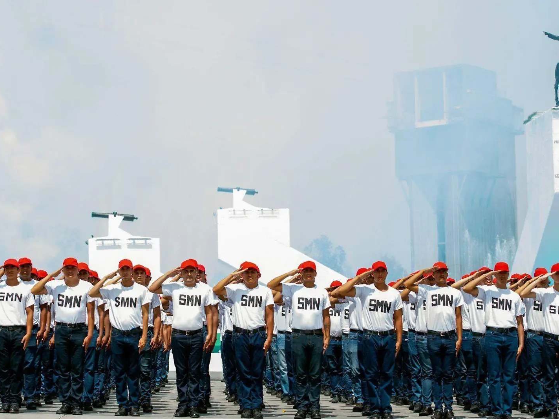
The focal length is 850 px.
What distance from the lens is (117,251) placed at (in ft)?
138

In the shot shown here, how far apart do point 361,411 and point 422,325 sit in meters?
2.01

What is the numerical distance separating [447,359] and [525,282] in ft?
8.56

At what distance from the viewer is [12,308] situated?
11.7m

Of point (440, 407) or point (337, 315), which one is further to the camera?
point (337, 315)

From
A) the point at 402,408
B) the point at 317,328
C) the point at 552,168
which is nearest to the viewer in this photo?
the point at 317,328

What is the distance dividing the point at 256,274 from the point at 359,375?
309 cm

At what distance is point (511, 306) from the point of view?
11.5 metres

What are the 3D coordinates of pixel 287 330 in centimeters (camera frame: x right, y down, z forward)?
(15, 221, 1554)

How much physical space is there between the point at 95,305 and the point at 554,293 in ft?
21.5

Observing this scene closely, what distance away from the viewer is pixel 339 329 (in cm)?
1479

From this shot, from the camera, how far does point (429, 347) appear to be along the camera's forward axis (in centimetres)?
1154

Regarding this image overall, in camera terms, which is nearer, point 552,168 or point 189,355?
point 189,355

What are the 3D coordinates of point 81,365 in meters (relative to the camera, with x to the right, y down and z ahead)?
(-2.70, 2.12, 11.57)

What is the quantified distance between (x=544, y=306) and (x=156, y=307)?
539 cm

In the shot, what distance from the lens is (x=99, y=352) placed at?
46.6 ft

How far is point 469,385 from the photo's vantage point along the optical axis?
12.7 m

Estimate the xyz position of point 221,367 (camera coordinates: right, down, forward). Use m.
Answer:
(-1.62, 4.40, 23.82)

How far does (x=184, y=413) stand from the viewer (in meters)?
11.5

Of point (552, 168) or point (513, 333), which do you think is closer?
point (513, 333)

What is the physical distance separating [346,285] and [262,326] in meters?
1.27

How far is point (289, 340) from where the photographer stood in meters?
15.1

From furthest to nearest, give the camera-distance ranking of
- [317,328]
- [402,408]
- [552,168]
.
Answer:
1. [552,168]
2. [402,408]
3. [317,328]
